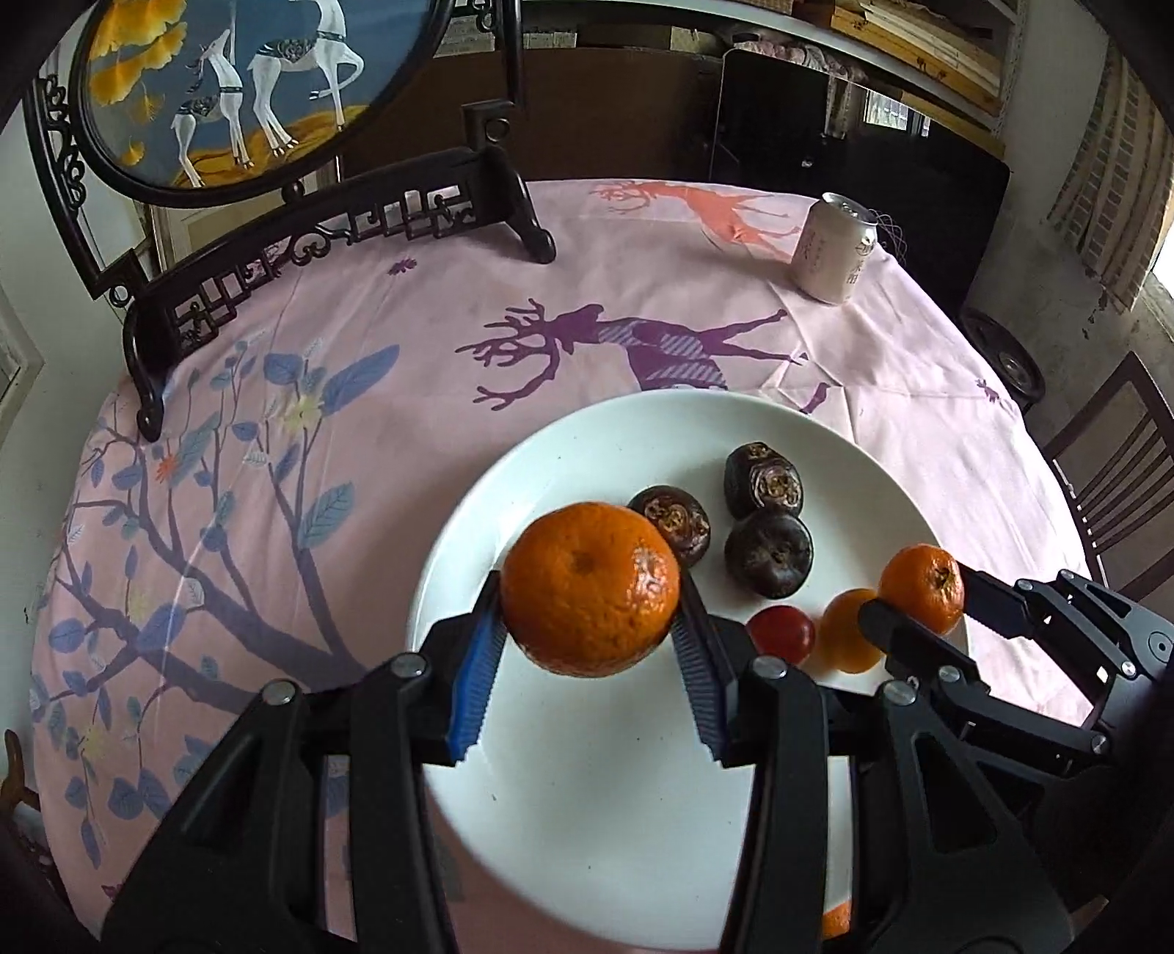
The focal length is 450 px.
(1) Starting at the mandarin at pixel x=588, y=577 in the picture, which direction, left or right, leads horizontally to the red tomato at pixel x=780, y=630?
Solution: right
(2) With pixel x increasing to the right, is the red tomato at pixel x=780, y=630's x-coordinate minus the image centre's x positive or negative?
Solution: positive
